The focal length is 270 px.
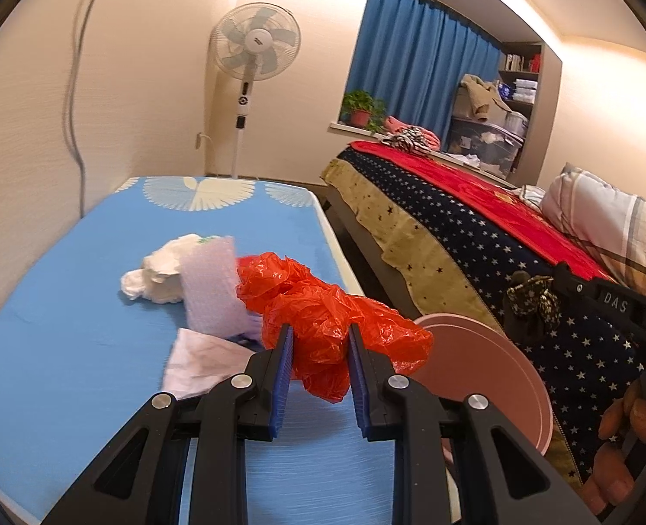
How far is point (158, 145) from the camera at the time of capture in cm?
66.8

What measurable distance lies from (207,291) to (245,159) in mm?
1493

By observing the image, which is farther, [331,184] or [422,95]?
[422,95]

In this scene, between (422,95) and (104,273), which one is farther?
(422,95)

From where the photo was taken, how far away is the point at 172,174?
2.873 ft

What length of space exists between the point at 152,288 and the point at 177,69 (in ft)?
2.746

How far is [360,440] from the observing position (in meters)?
0.166

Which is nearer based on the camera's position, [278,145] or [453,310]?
[453,310]

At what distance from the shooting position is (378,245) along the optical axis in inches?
30.54

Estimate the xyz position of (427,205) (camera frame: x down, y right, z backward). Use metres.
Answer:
(-0.131, 0.238, -0.567)

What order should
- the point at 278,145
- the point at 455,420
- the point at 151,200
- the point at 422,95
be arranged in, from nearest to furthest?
the point at 455,420 < the point at 151,200 < the point at 278,145 < the point at 422,95

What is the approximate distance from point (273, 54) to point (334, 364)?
140.0 centimetres

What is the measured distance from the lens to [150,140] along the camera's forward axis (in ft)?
1.956

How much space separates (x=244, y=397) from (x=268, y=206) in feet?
1.549

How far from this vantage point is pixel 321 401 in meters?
0.193

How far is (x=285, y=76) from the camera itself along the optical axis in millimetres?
1279

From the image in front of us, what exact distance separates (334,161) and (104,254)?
1.147 m

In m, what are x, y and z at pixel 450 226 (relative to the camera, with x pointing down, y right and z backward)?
(-0.073, 0.256, -0.491)

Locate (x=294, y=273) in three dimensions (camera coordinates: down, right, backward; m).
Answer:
(0.006, -0.016, -0.149)

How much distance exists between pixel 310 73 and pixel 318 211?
4.254ft

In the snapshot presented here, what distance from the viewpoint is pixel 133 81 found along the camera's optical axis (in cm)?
38.3

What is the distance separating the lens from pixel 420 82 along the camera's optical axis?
1.937 meters

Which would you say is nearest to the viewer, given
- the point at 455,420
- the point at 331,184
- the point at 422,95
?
the point at 455,420
